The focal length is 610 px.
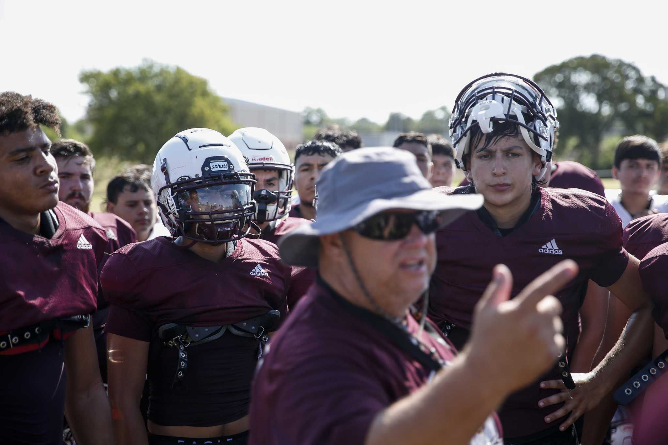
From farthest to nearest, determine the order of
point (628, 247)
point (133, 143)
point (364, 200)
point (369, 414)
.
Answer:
point (133, 143)
point (628, 247)
point (364, 200)
point (369, 414)

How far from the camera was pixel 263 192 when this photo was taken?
13.1 feet

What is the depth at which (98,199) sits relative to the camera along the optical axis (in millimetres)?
33281

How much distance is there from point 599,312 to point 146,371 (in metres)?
2.61

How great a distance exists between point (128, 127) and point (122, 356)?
50.2m

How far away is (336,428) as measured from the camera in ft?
4.30

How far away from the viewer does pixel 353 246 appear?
168 cm

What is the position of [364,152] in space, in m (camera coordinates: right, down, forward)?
(0.09, -0.20, 1.75)

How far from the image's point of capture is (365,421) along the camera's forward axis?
1311 mm

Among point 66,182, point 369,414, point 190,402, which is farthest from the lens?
point 66,182

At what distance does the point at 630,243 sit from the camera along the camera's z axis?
3.47m

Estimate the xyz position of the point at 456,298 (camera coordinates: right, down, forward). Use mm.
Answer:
(592, 370, 2955)

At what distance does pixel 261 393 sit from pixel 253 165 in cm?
279

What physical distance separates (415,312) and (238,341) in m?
1.33

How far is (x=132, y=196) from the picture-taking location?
19.7 ft

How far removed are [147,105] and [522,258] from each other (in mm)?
51586

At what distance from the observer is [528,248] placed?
291cm

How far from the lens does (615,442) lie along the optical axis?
3.51 m

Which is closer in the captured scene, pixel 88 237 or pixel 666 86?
pixel 88 237

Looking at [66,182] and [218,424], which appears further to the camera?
[66,182]

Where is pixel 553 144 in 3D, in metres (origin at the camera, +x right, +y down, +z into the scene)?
(1.16, -0.41, 3.22)

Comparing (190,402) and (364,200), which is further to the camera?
(190,402)

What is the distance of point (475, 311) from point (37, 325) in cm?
222
